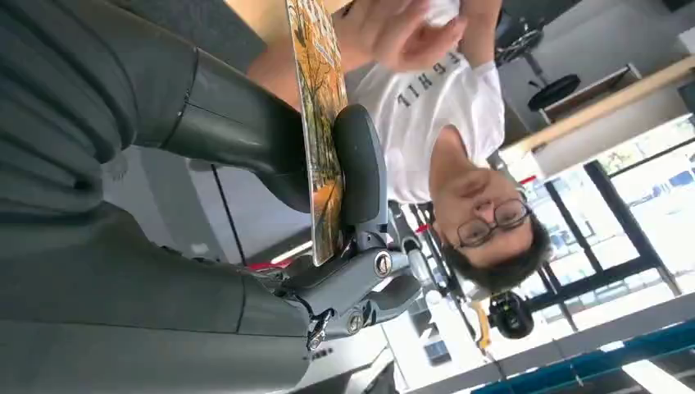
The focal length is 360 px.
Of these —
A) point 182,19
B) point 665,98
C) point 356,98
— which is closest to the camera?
point 356,98

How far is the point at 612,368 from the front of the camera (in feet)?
10.555

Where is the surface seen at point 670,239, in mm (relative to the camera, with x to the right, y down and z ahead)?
(3266, 400, 3559)

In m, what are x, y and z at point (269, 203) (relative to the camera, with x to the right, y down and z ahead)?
(-0.871, 0.046, 3.936)

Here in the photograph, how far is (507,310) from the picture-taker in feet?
5.539

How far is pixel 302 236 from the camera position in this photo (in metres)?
5.817

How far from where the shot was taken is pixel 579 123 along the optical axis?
2243mm

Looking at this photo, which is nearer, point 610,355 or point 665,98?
point 665,98

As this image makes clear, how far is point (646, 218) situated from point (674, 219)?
0.734ft

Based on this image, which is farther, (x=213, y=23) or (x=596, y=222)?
(x=596, y=222)

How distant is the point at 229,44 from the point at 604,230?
4218 millimetres

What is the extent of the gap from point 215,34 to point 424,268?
146.2 cm

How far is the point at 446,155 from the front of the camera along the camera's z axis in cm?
76.9

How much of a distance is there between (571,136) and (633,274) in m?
2.504

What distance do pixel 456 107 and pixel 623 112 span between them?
208.4 centimetres

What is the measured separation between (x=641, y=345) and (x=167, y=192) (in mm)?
4114

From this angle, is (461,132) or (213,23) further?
(213,23)

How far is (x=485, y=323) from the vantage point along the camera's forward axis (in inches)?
66.41

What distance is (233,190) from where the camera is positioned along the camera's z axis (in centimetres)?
319.0

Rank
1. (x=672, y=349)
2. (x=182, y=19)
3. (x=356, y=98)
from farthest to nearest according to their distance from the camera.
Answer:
(x=672, y=349) → (x=182, y=19) → (x=356, y=98)

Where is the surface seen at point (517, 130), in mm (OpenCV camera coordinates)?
(1152, -473, 2397)

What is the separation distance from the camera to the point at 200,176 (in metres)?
2.650

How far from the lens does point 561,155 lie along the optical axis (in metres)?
2.382
